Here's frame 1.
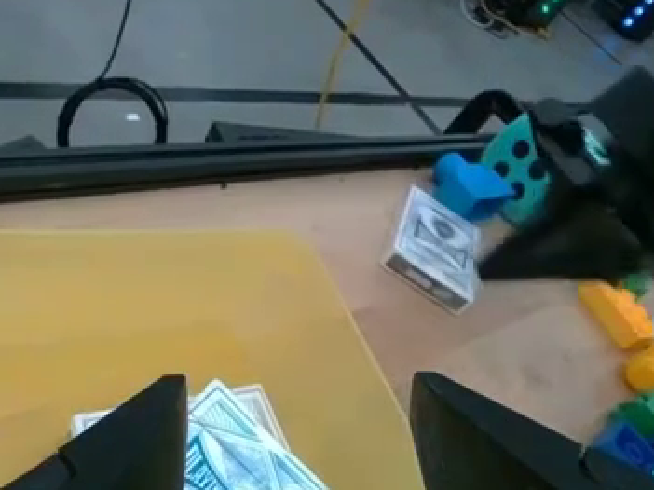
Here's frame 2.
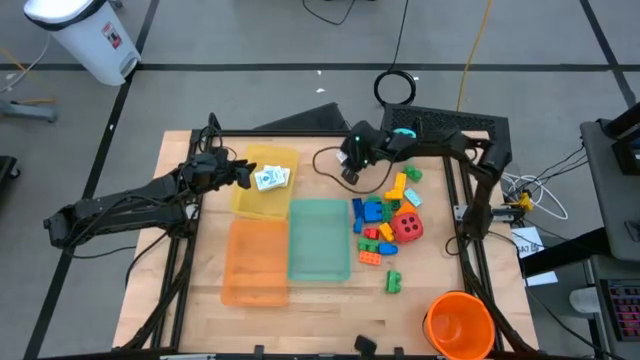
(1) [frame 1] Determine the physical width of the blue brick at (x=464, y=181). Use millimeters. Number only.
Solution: 65
